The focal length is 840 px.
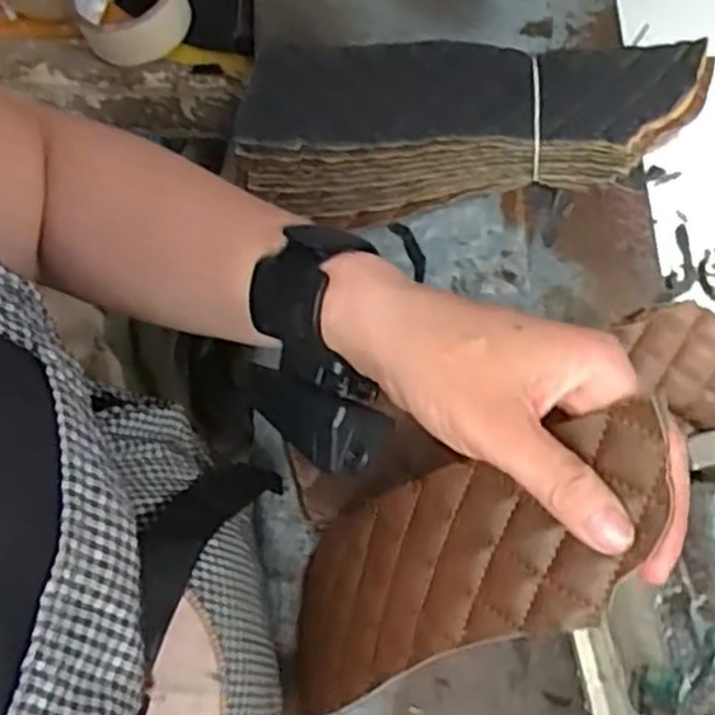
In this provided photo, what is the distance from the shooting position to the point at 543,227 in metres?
0.53

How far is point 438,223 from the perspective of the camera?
0.54 metres

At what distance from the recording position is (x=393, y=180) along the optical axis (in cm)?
50.8

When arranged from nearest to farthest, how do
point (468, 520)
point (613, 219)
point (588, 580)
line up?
point (588, 580) → point (468, 520) → point (613, 219)

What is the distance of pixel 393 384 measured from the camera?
30.7 centimetres

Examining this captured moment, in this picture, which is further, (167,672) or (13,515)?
(167,672)

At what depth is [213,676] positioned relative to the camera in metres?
0.33

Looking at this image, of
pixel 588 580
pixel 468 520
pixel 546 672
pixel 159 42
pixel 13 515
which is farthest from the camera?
pixel 159 42

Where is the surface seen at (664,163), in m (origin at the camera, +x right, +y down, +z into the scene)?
(0.196, -0.124, 0.531)

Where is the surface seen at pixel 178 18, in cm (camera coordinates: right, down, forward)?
(-14.1, -26.7, 66.5)

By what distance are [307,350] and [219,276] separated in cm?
4.8

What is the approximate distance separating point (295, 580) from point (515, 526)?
0.682ft

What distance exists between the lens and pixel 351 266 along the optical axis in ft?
1.03

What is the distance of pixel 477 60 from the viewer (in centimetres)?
51.2

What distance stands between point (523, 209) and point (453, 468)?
25.9 cm

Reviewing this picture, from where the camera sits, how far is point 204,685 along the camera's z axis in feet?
1.05

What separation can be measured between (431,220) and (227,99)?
9.00 inches

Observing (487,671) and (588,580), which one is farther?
(487,671)

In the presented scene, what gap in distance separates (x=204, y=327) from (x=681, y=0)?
428 mm

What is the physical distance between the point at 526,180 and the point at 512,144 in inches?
1.50

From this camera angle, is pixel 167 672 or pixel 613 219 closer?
pixel 167 672

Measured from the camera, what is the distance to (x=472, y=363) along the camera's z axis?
283 mm

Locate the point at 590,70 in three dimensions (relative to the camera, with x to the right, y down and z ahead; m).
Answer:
(0.140, -0.172, 0.501)
